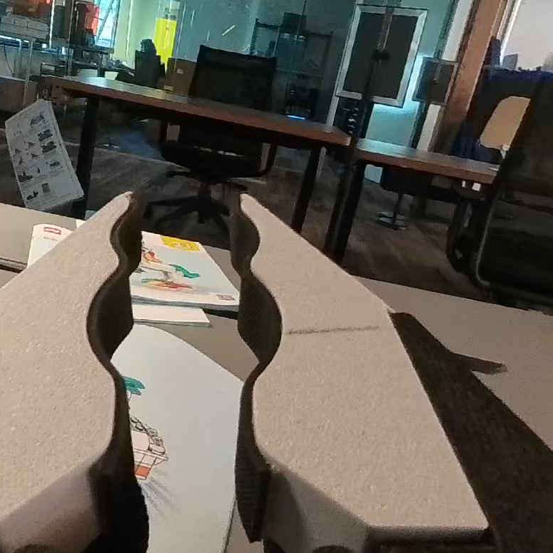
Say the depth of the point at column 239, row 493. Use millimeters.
80 millimeters
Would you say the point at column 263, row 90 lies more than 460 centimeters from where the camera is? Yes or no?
no
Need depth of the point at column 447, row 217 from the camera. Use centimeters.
513.7 centimeters
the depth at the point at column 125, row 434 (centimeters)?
7.4 centimeters
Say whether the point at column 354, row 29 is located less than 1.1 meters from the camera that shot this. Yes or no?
no
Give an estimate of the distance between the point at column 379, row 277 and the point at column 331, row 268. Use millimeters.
3086 millimeters
